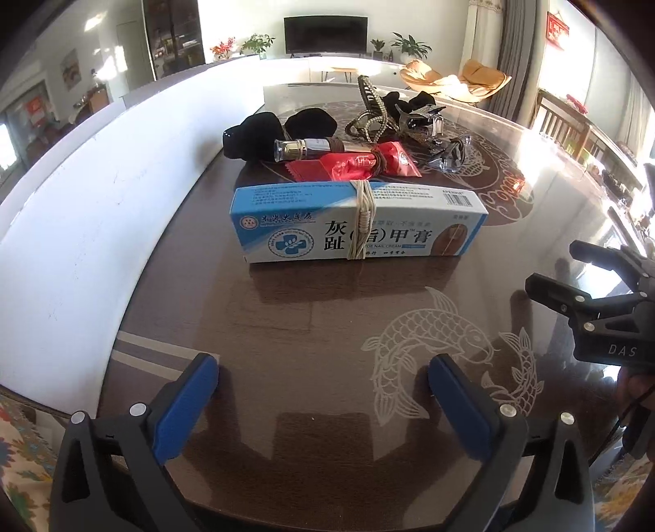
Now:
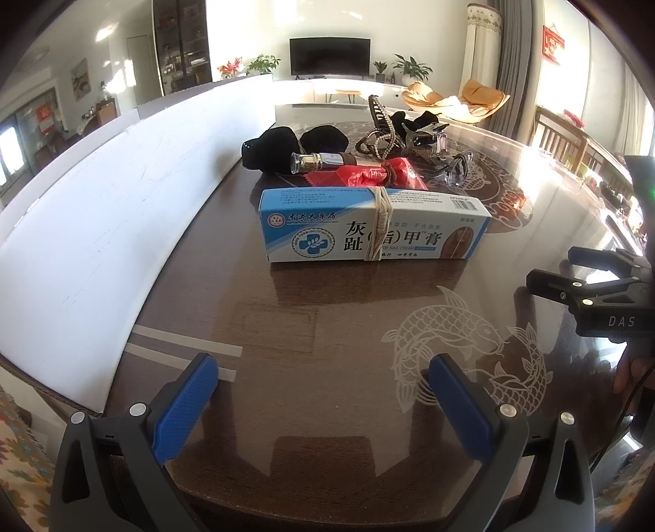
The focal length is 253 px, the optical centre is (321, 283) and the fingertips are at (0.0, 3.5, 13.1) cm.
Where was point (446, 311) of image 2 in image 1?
[433, 316]
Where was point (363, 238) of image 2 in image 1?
[345, 237]
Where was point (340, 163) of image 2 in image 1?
[326, 149]
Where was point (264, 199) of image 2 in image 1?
[235, 201]
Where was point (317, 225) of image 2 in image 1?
[293, 225]
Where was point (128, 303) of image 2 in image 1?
[111, 309]
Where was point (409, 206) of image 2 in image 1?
[395, 203]
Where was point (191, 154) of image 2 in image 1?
[169, 147]
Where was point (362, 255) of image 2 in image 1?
[344, 254]
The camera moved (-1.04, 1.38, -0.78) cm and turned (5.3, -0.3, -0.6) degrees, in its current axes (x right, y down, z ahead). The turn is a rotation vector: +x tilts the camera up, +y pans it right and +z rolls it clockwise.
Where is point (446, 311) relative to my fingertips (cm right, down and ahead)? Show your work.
In image 1: (433, 316)
Lens distortion: small
Corrected for the turn = (433, 316) rotated by (-5.3, 0.3, 0.6) degrees = (436, 341)
Parallax in y = 341 - 311 = 30 px
Pixels from centre = 341 - 283 = 58 px
Depth = (focal length · move down - pixels from centre · move ahead) / parallax = (253 · 1.38 - 58 · (-0.78)) / 30 = (349.14 - (-45.24)) / 30 = 394.38 / 30 = 13.1 cm
Right of the camera ≈ 7.1 cm
Down from the camera ≈ 1.6 cm
From the fingertips = (right, down, depth) - fingertips = (7.1, 1.6, 13.1) - (0.0, 3.5, 13.1) = (7.1, -1.9, 0.0) cm
Would closing now pinch that exact spot? no
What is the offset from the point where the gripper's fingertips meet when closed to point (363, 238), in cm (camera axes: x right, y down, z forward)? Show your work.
In image 1: (345, 237)
Lens distortion: small
Corrected for the turn = (345, 237) rotated by (-5.3, 0.3, 0.6) degrees = (346, 261)
Parallax in y = 261 - 238 = 23 px
Pixels from centre = 261 - 283 = -22 px
Depth = (focal length · move down - pixels from centre · move ahead) / parallax = (253 · 1.38 - (-22) · (-0.78)) / 23 = (349.14 - 17.16) / 23 = 331.98 / 23 = 14.4 cm
Right of the camera = (x - centre x) · depth / focal length = (363 - 321) · 14.4 / 253 = 2.4 cm
Down from the camera = (y - centre y) · depth / focal length = (238 - 283) · 14.4 / 253 = -2.6 cm
From the fingertips = (right, down, depth) - fingertips = (2.4, -2.6, 14.4) - (0.0, 3.5, 13.1) = (2.4, -6.1, 1.3) cm
Would closing now pinch that exact spot? no
